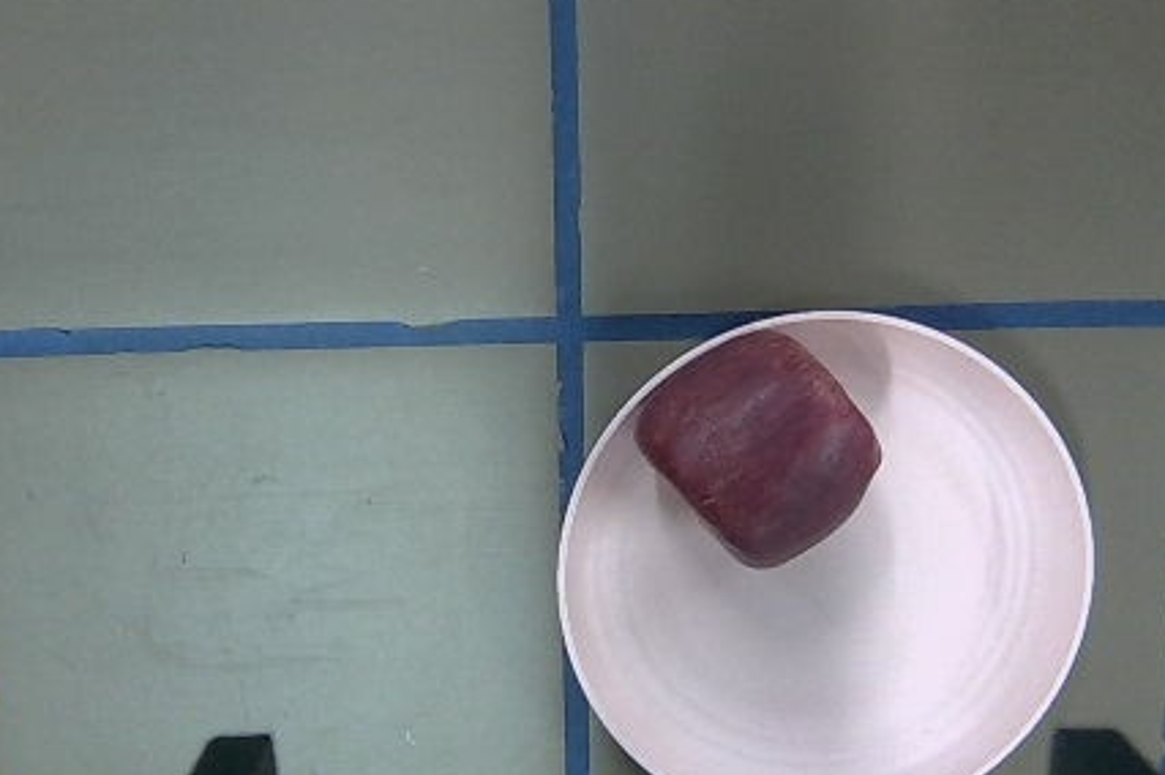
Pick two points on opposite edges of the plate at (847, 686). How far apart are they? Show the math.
Physical span ≈ 19.7 cm
Edges: (557, 570), (1092, 570)
Span in the image = 1092 - 557 = 535 px
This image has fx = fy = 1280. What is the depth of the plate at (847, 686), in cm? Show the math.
Depth = focal length * physical span / span in the image = 1280 * 19.7 / 535 = 47.1 cm
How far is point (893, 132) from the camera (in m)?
0.466
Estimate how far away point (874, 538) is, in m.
0.490
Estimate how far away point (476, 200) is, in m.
0.469
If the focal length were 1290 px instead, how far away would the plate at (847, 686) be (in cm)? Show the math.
Depth = focal length * physical span / span in the image = 1290 * 19.7 / 535 = 47.5 cm
